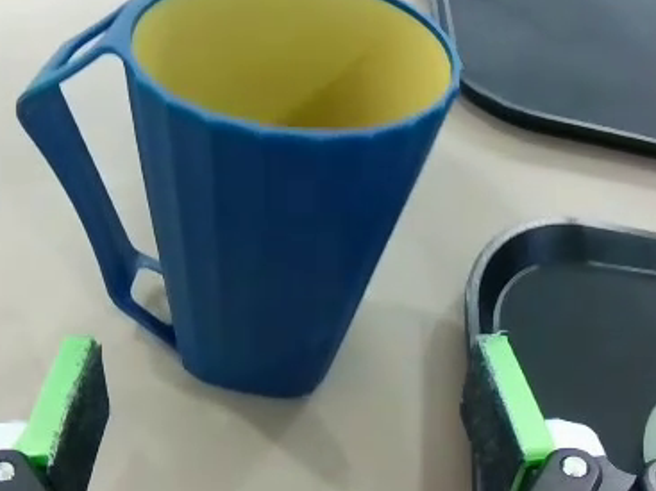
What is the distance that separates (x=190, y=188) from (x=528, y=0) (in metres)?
0.405

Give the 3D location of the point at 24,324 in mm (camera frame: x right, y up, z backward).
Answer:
(-109, -30, -215)

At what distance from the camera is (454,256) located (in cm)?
26.8

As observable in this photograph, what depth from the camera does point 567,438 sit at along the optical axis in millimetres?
104

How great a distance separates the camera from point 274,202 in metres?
0.135

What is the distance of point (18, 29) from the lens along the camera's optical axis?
346mm

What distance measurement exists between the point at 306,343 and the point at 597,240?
0.506ft

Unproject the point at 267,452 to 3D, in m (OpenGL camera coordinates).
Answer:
(-0.019, -0.066, -0.198)

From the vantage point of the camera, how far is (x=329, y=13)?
6.86 inches

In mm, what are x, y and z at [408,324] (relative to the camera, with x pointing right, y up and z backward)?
(30, -30, -241)

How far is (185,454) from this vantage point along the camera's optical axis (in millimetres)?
193

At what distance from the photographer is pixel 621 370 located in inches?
9.23

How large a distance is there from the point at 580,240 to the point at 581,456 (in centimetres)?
19.2

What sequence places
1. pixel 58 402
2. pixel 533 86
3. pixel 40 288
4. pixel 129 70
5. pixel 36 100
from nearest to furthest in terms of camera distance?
pixel 58 402 → pixel 129 70 → pixel 36 100 → pixel 40 288 → pixel 533 86

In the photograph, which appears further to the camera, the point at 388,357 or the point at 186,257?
the point at 388,357

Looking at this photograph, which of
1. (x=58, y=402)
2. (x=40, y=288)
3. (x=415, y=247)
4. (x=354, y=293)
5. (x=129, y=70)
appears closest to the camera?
(x=58, y=402)

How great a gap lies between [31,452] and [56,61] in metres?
0.107

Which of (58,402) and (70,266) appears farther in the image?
(70,266)

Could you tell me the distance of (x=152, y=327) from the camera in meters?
0.215

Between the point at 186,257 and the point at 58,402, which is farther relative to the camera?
the point at 186,257

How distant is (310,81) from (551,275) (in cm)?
14.0

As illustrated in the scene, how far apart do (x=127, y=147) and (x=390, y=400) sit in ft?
0.542

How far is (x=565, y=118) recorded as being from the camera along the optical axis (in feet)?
1.081
